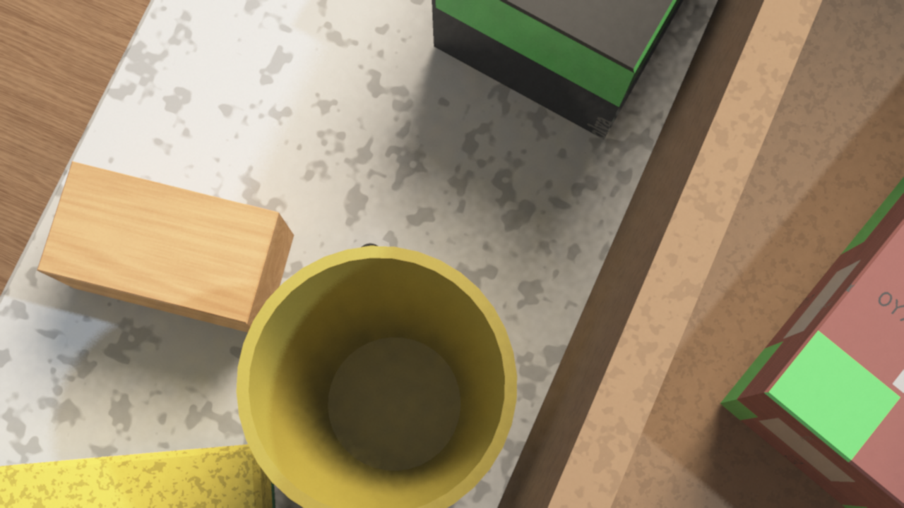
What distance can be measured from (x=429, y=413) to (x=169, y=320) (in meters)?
0.090

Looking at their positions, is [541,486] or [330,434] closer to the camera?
[541,486]

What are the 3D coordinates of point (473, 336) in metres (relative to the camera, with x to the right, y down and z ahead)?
(0.006, 0.022, 0.313)

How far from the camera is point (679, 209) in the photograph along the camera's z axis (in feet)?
0.693

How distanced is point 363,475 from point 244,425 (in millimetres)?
70

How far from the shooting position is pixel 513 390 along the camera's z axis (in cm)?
28.4

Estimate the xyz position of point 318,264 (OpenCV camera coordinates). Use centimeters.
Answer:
(-3.3, 0.3, 29.0)

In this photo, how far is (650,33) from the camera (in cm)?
32.5

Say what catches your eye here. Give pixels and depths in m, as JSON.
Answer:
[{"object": "block", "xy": [165, 247], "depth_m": 0.347}]

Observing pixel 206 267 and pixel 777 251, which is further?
pixel 777 251

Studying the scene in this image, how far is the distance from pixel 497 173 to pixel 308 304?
0.105 m

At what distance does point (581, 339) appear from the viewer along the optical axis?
318mm

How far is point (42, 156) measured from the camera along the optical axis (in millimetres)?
1305

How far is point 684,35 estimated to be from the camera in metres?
0.396

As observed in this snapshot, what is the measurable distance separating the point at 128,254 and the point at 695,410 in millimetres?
181

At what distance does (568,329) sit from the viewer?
1.240ft

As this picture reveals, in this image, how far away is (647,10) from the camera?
0.326 metres

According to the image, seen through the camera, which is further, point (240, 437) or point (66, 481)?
point (240, 437)
